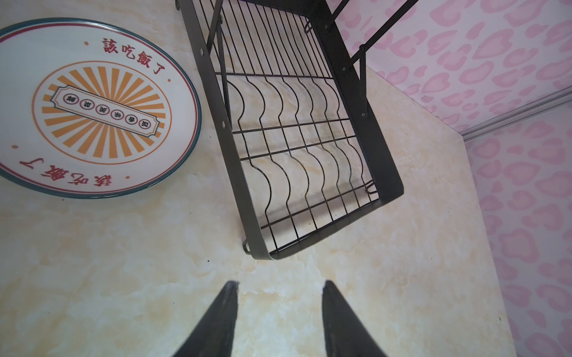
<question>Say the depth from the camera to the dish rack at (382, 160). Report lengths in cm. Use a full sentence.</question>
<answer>The camera sees the dish rack at (382, 160) at a depth of 36.9 centimeters.</answer>
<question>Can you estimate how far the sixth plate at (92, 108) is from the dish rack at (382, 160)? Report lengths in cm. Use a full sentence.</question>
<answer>The dish rack at (382, 160) and the sixth plate at (92, 108) sit about 42.9 centimeters from each other.</answer>
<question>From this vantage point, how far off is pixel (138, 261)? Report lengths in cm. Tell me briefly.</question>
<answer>The distance from the camera to pixel (138, 261) is 21.0 centimeters.</answer>
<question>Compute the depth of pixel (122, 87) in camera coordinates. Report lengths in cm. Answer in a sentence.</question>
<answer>The distance between the camera and pixel (122, 87) comes out to 24.6 centimeters.</answer>
